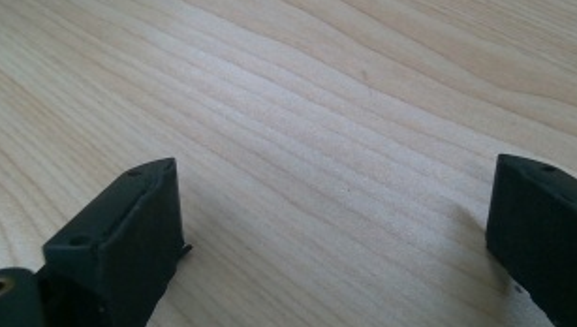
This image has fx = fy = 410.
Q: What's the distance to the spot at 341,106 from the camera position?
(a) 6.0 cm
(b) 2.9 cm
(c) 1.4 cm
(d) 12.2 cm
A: (d)
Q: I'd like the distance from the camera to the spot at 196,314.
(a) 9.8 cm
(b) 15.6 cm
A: (a)
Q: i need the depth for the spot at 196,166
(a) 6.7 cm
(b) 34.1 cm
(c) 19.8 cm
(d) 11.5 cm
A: (d)
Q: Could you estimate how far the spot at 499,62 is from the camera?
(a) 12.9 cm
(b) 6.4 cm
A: (a)
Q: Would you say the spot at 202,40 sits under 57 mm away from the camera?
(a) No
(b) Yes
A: (a)
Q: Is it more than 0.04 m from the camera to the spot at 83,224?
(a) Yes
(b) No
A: (a)
